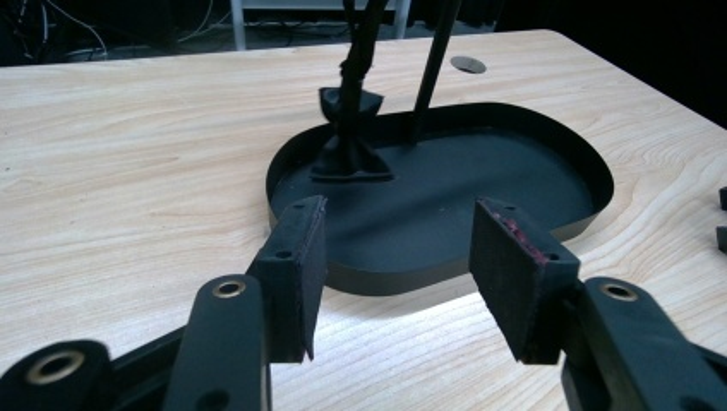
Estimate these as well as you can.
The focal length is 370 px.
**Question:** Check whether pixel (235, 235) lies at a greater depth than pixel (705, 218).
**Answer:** no

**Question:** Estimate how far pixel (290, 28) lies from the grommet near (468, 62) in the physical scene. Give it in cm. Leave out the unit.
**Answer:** 171.9

